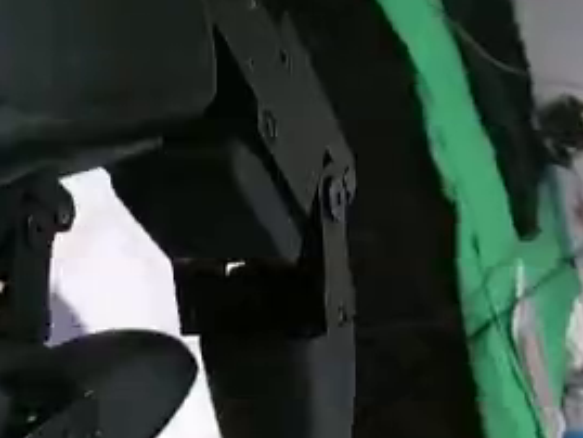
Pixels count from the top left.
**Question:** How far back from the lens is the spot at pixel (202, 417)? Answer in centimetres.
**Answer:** about 54.5 centimetres

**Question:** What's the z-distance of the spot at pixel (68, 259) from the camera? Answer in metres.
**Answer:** about 0.466 metres

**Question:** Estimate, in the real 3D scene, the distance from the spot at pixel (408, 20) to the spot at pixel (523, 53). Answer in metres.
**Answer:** about 0.505 metres

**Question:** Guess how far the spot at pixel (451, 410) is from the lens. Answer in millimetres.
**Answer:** about 972 millimetres

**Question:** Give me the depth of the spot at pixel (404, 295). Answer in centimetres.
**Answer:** about 94.1 centimetres

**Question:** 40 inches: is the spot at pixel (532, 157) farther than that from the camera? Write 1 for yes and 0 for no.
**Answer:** 1

